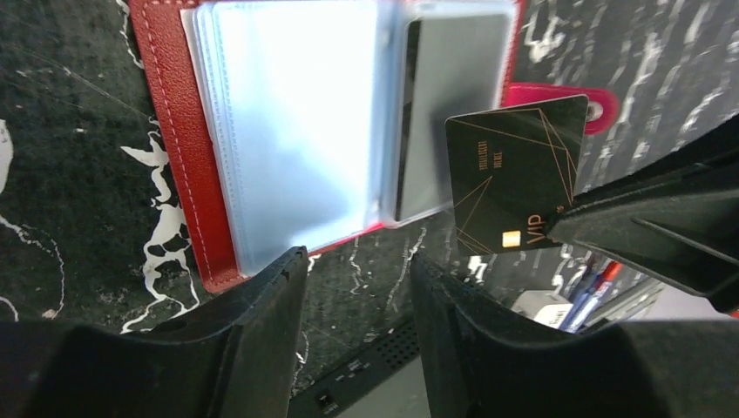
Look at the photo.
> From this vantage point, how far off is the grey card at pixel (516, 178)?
It's about 0.170 metres away.
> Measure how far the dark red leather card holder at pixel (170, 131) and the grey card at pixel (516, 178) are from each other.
I get 0.140 metres.
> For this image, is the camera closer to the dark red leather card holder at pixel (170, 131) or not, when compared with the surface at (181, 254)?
Yep.
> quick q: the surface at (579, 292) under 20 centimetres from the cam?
Nope.
